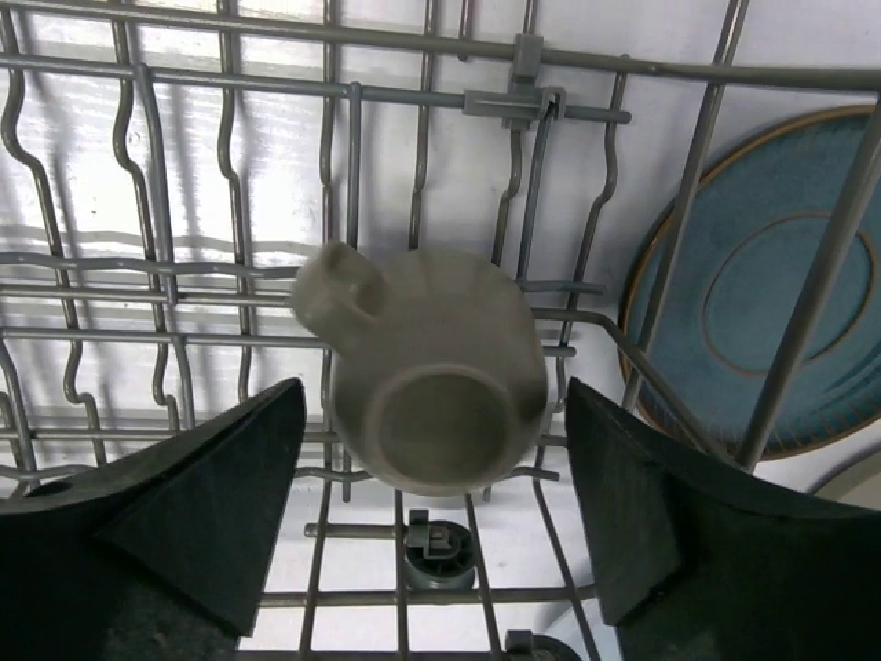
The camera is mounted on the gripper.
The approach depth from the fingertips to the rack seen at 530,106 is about 0.078 meters.
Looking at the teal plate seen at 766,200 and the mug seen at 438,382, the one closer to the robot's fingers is the mug.
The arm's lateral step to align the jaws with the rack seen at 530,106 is 0.029 meters to the right.
